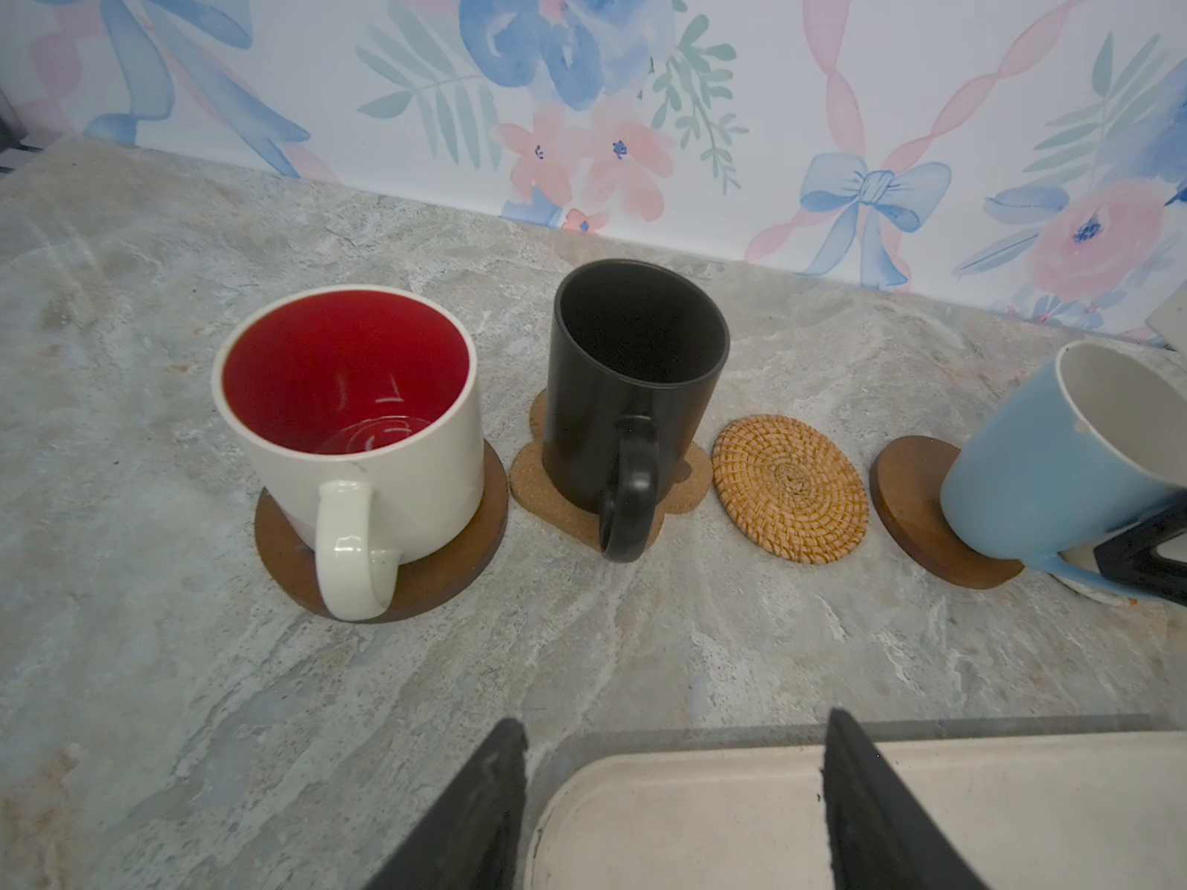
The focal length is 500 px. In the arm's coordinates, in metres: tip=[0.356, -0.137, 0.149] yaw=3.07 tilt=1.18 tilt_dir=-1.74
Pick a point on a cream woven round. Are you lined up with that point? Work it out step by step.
Cream woven round: at (788, 483)
Going straight down, the gripper lands at: (582, 832)
Error right in the image ≈ 0.114 m
Error up in the image ≈ 0.171 m
Image right, in the arm's axes = (cos(yaw), sin(yaw)) = (cos(3.07), sin(3.07)) = (-0.997, 0.072)
Image up, in the arm's axes = (-sin(yaw), cos(yaw)) = (-0.072, -0.997)
Move = error right · image right + error up · image up = 0.114 · (-0.997, 0.072) + 0.171 · (-0.072, -0.997) = (-0.126, -0.162) m
New position = tip + move = (0.356, -0.137) + (-0.126, -0.162) = (0.230, -0.299) m
Length of the move = √((-0.126)² + (-0.162)²) = 0.205 m
Lined up (within 0.02 m)? 0.205 ≥ 0.02, so no
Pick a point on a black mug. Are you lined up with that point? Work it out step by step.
Black mug: at (640, 338)
Going straight down, the gripper lands at: (582, 832)
Error right in the image ≈ 0.005 m
Error up in the image ≈ 0.200 m
Image right, in the arm's axes = (cos(yaw), sin(yaw)) = (cos(3.07), sin(3.07)) = (-0.997, 0.072)
Image up, in the arm's axes = (-sin(yaw), cos(yaw)) = (-0.072, -0.997)
Move = error right · image right + error up · image up = 0.005 · (-0.997, 0.072) + 0.200 · (-0.072, -0.997) = (-0.019, -0.199) m
New position = tip + move = (0.356, -0.137) + (-0.019, -0.199) = (0.337, -0.336) m
Length of the move = √((-0.019)² + (-0.199)²) = 0.200 m
Lined up (within 0.02 m)? 0.200 ≥ 0.02, so no
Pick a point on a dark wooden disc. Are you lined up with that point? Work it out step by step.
Dark wooden disc: at (912, 465)
Going straight down, the gripper lands at: (582, 832)
Error right in the image ≈ 0.210 m
Error up in the image ≈ 0.198 m
Image right, in the arm's axes = (cos(yaw), sin(yaw)) = (cos(3.07), sin(3.07)) = (-0.997, 0.072)
Image up, in the arm's axes = (-sin(yaw), cos(yaw)) = (-0.072, -0.997)
Move = error right · image right + error up · image up = 0.210 · (-0.997, 0.072) + 0.198 · (-0.072, -0.997) = (-0.224, -0.182) m
New position = tip + move = (0.356, -0.137) + (-0.224, -0.182) = (0.132, -0.319) m
Length of the move = √((-0.224)² + (-0.182)²) = 0.289 m
Lined up (within 0.02 m)? 0.289 ≥ 0.02, so no
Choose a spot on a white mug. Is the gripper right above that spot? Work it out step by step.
White mug: at (348, 368)
Going straight down, the gripper lands at: (582, 832)
Error right in the image ≈ -0.123 m
Error up in the image ≈ 0.148 m
Image right, in the arm's axes = (cos(yaw), sin(yaw)) = (cos(3.07), sin(3.07)) = (-0.997, 0.072)
Image up, in the arm's axes = (-sin(yaw), cos(yaw)) = (-0.072, -0.997)
Move = error right · image right + error up · image up = -0.123 · (-0.997, 0.072) + 0.148 · (-0.072, -0.997) = (0.112, -0.156) m
New position = tip + move = (0.356, -0.137) + (0.112, -0.156) = (0.468, -0.293) m
Length of the move = √(0.112² + (-0.156)²) = 0.192 m
Lined up (within 0.02 m)? 0.192 ≥ 0.02, so no
